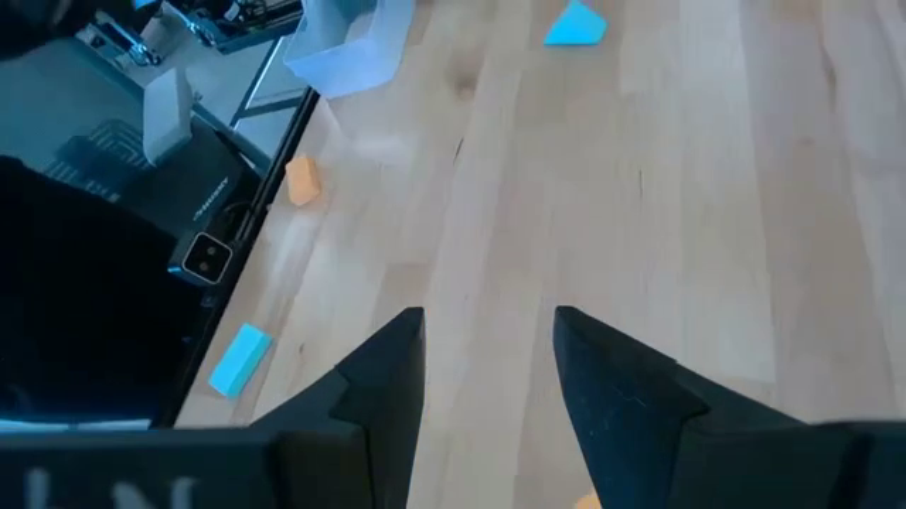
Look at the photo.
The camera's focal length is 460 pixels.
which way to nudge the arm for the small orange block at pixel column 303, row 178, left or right left
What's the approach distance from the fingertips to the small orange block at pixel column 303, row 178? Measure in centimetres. 40.1 centimetres
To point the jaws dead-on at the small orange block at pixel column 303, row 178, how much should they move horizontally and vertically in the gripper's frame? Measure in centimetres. left: 17.1 centimetres; down: 4.5 centimetres
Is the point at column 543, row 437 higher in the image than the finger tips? no
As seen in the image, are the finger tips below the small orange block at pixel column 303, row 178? yes
